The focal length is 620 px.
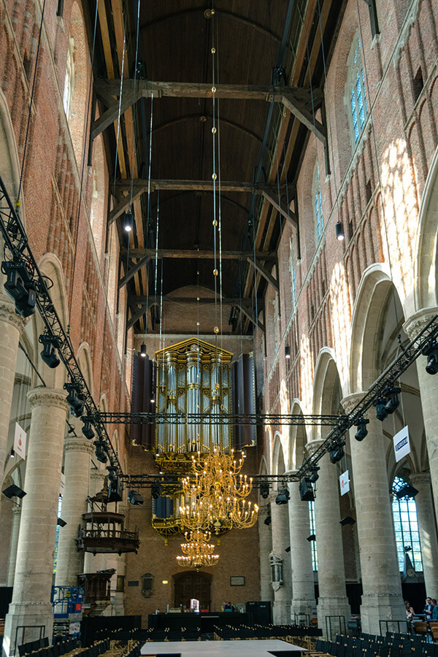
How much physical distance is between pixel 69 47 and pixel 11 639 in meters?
14.8

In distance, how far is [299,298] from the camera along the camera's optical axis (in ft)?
75.9

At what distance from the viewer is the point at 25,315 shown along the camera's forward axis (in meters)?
9.13

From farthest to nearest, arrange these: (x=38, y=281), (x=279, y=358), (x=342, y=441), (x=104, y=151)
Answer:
(x=279, y=358) > (x=104, y=151) > (x=342, y=441) > (x=38, y=281)

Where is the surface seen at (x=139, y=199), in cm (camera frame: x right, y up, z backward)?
(-317, 516, -2481)

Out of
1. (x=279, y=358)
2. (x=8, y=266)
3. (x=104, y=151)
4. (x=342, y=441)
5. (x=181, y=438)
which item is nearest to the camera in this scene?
(x=8, y=266)

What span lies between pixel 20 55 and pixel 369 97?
8.24m

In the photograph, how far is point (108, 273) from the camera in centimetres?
2344

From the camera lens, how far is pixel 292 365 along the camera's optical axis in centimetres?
2441

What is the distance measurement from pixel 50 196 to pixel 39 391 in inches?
188

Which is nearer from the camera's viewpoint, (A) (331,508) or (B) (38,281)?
(B) (38,281)

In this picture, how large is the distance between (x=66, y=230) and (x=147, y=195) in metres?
12.8

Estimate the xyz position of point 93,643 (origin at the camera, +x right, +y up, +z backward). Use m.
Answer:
(-3.36, -8.46, -16.62)

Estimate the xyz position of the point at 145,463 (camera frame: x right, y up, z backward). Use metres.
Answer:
(-4.10, -7.53, -34.62)

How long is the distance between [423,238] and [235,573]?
83.1ft

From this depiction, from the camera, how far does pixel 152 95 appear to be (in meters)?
19.5

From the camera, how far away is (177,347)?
34281 mm

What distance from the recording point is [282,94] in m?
19.8

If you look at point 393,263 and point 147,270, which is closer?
point 393,263

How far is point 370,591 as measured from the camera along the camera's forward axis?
47.7 ft

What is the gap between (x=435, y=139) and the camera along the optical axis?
11.4m

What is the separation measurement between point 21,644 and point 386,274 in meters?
11.1

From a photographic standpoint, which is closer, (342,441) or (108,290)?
(342,441)
